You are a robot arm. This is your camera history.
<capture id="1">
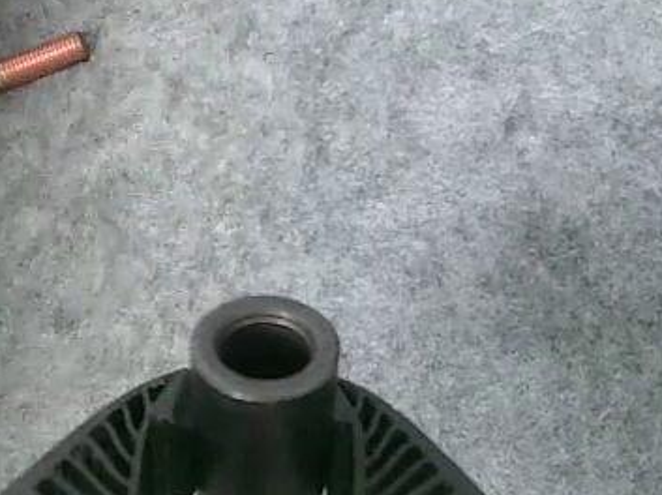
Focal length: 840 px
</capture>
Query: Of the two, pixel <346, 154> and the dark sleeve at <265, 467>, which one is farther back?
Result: pixel <346, 154>
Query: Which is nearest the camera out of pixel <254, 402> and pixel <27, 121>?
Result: pixel <254, 402>
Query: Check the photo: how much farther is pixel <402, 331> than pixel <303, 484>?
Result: 9.8 cm
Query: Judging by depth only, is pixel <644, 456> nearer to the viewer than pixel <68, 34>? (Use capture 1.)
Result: yes
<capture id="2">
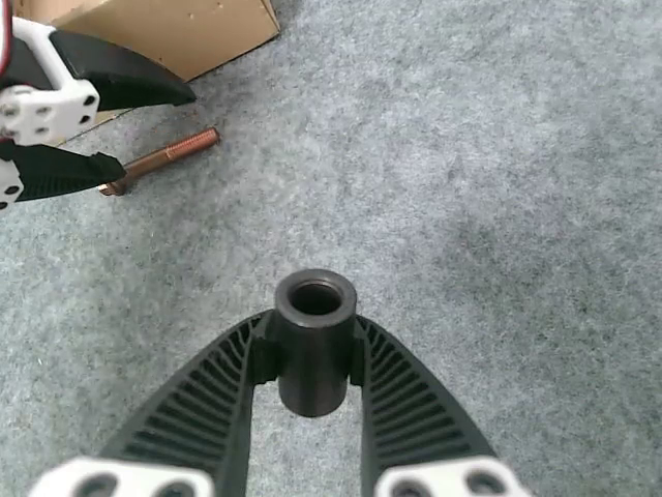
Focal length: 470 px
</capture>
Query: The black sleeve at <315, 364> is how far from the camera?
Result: 11.4 cm
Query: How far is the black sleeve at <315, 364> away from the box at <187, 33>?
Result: 21.9 cm
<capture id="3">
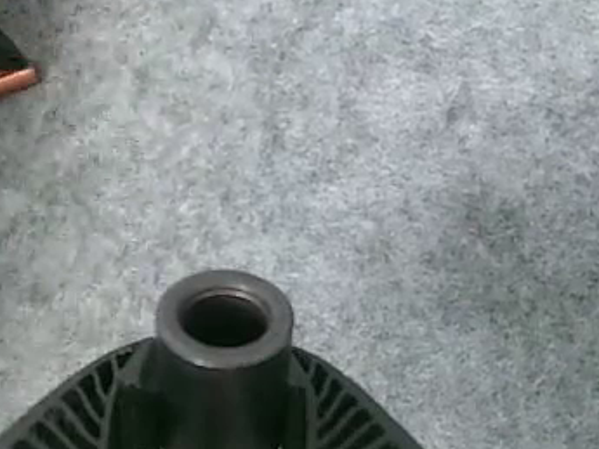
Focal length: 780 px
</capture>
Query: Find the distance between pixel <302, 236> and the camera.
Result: 22.8 cm
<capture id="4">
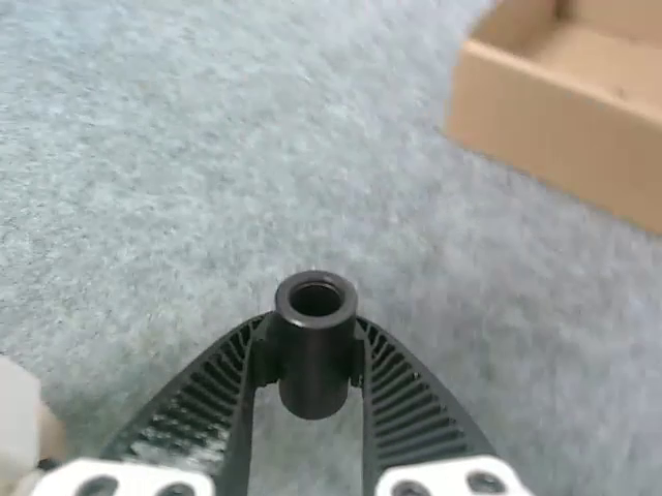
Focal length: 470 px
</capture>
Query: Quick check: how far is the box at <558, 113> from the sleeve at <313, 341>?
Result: 21.5 cm
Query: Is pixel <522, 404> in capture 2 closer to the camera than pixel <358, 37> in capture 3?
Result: yes
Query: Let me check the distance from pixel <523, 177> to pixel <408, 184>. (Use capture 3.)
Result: 3.1 cm
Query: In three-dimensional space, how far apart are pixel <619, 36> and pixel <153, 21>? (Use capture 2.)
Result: 23.3 cm
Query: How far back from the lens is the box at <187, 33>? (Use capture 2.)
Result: 25.7 cm
